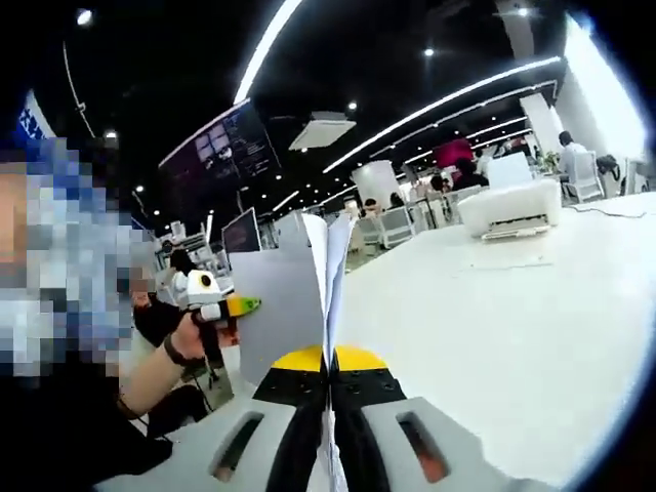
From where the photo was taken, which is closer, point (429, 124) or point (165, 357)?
point (165, 357)

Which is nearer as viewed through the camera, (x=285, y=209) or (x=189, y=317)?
(x=189, y=317)

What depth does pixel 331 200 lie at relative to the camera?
17.426 feet

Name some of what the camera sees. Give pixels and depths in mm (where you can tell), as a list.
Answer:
- person (92, 410)
- printer (507, 208): 547 mm

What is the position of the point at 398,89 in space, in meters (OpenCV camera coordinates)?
(1.150, -2.632, 2.709)

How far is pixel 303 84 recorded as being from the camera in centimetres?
221.3

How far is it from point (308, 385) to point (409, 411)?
0.126ft

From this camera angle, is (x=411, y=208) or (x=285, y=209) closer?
(x=411, y=208)

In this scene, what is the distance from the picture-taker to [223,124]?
0.728 meters

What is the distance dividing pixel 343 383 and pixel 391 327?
13.15 inches

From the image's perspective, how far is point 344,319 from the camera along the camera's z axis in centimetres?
48.0

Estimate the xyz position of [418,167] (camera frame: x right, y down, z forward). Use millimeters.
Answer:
(2547, -2305, 5416)

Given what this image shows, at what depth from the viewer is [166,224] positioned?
14.393 feet

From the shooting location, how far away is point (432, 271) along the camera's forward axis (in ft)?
1.849

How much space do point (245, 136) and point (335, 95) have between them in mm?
2667

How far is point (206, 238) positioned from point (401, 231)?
395.5cm

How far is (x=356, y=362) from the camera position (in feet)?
0.282

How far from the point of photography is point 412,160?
17.659ft
